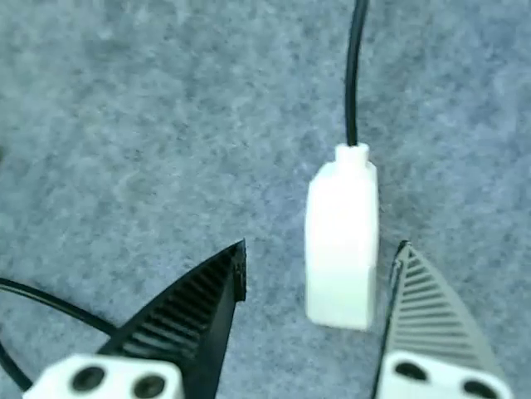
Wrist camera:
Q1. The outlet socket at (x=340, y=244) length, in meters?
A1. close to 0.061 meters

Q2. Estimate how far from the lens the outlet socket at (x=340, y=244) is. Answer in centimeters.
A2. Depth: 11.8 centimeters.

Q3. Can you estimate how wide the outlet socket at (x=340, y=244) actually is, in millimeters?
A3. It measures about 23 millimeters.

